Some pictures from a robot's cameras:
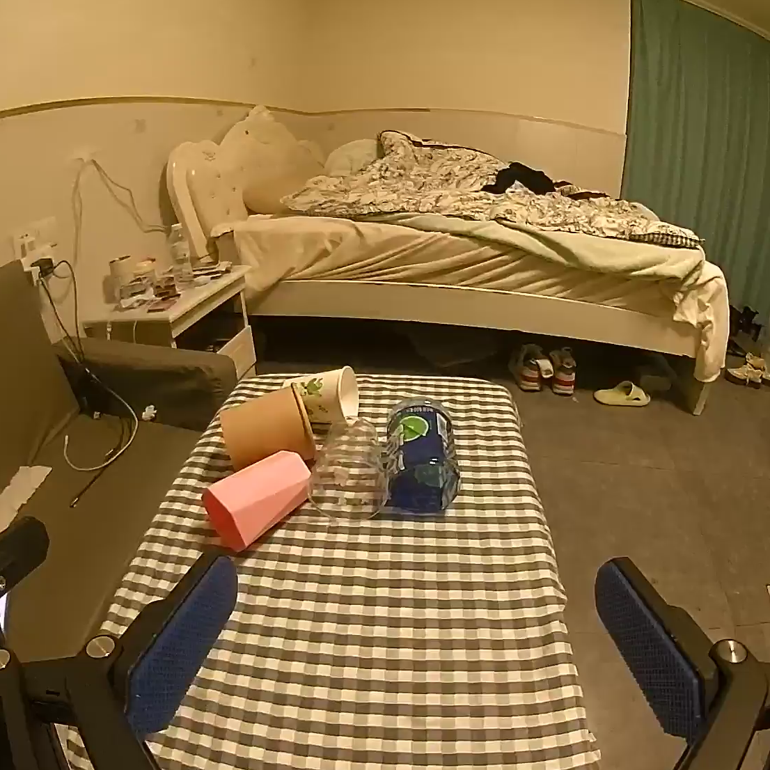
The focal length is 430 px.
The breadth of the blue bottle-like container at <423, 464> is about 6.3 cm.
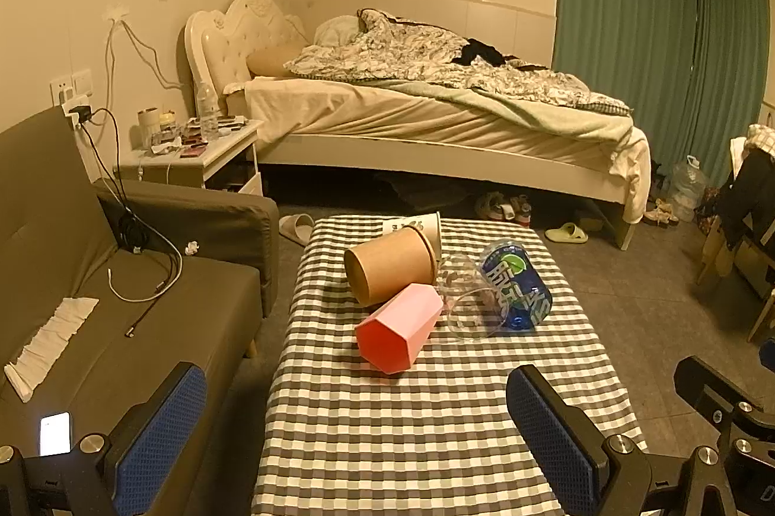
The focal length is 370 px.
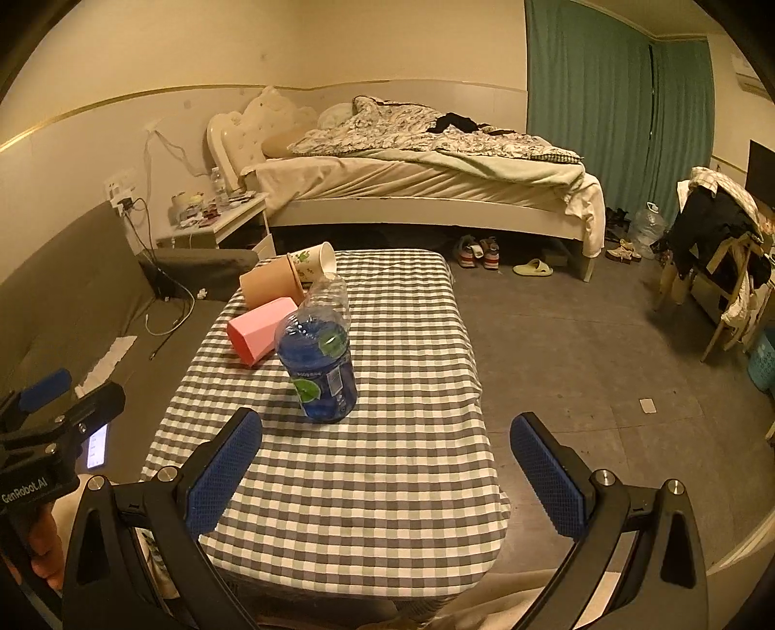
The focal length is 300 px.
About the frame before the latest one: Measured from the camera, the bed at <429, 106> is 133.6 cm away.
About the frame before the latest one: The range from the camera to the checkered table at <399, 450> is 29.8 cm.
